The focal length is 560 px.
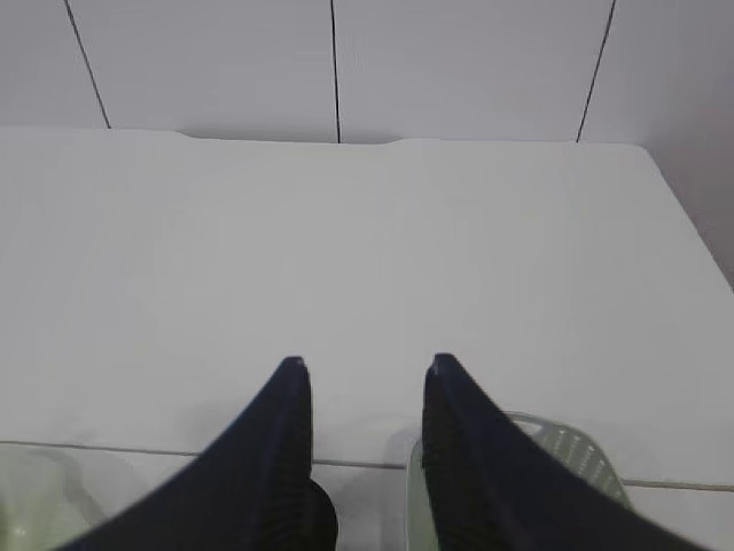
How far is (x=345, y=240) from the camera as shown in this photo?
74.5cm

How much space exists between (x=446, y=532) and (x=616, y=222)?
29.49 inches

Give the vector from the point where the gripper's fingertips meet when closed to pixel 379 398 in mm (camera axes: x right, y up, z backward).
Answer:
(11, -119, -436)

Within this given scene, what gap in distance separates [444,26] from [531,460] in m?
0.819

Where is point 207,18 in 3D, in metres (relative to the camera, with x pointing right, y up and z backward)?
(-0.239, 0.344, -0.835)

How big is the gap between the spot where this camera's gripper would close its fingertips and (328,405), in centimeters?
45.1

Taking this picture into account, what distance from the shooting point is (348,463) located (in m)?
0.508

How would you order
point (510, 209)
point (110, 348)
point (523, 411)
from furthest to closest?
point (510, 209), point (110, 348), point (523, 411)

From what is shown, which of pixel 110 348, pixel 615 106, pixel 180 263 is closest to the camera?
pixel 110 348

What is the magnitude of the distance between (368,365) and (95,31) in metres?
0.672

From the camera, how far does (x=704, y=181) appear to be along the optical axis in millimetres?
957

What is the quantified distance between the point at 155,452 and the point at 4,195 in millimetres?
533

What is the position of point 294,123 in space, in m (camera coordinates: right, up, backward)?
(-0.125, 0.216, -0.937)

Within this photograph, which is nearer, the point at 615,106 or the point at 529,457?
the point at 529,457

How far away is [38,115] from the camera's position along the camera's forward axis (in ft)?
3.174

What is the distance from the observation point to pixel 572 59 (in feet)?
2.728

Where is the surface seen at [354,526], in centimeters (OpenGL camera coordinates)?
(-1.2, -22.4, -46.4)

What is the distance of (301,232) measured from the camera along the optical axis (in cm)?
75.9

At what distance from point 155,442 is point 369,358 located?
0.220 meters

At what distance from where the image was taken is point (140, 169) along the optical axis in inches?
34.76

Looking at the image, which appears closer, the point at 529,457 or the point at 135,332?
the point at 529,457

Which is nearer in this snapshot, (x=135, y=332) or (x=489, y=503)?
(x=489, y=503)

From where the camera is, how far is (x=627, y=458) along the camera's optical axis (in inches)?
20.05

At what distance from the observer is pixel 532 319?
2.086ft

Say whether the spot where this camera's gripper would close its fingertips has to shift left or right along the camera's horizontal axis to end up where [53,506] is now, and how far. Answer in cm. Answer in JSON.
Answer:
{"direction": "left", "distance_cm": 23.9}

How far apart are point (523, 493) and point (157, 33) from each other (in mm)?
927

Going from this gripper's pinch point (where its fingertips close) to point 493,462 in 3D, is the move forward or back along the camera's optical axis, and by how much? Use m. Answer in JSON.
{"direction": "back", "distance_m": 0.043}
